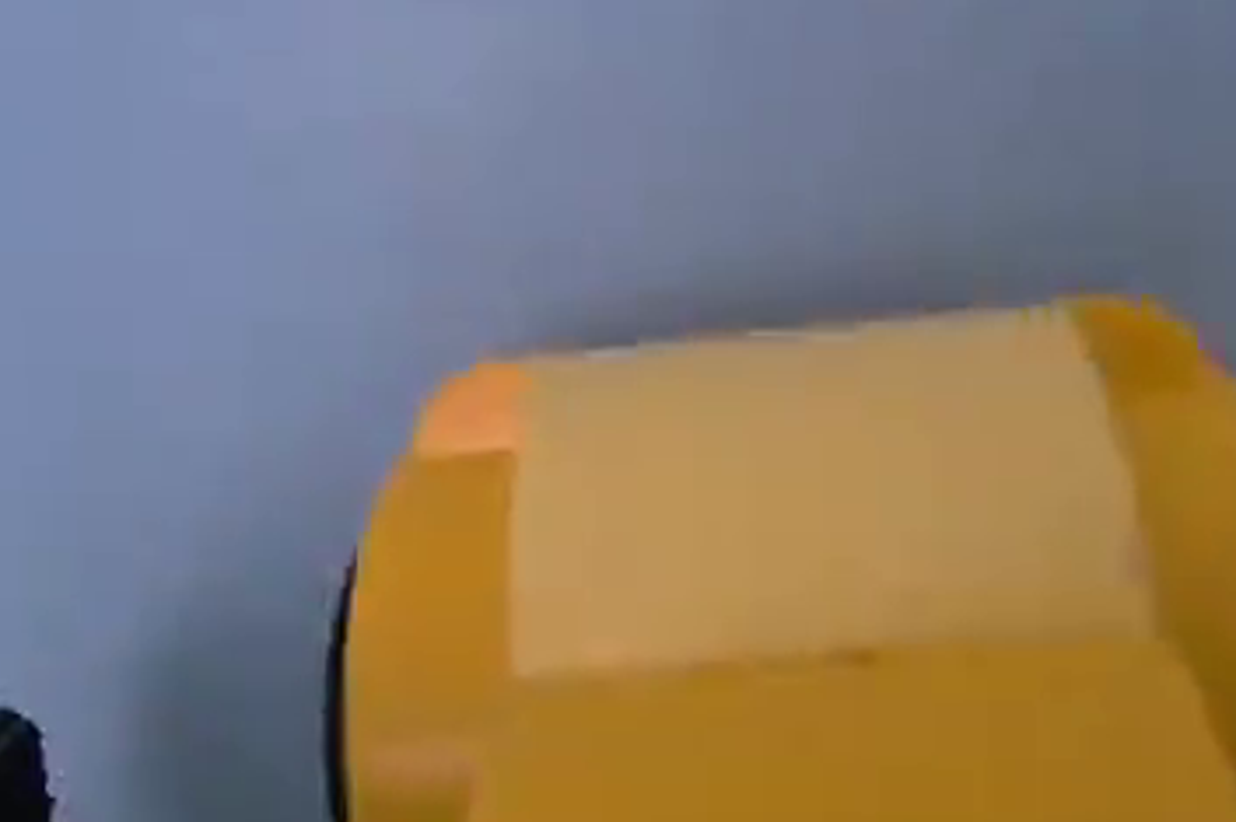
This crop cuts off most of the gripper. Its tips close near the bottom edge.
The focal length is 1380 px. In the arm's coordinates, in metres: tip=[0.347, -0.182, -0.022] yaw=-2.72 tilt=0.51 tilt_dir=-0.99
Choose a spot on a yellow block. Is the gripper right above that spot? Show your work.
Yellow block: pixel (877, 484)
Going straight down, the gripper lands at: (707, 784)
Offset right in the picture: about 0.011 m
Offset up in the picture: about 0.022 m
Picture right, in the arm's axes = (cos(yaw), sin(yaw)) = (cos(-2.72), sin(-2.72)) = (-0.912, -0.409)
Picture up, in the arm's axes = (-sin(yaw), cos(yaw)) = (0.409, -0.912)
Move = offset right * picture right + offset up * picture up = 0.011 * (-0.912, -0.409) + 0.022 * (0.409, -0.912) = (-0.001, -0.025) m
Target = tip + move = (0.347, -0.182) + (-0.001, -0.025) = (0.346, -0.207) m
Length of the move = sqrt((-0.001)^2 + (-0.025)^2) = 0.025 m
Lined up (within 0.02 m)? 0.025 >= 0.02, so no
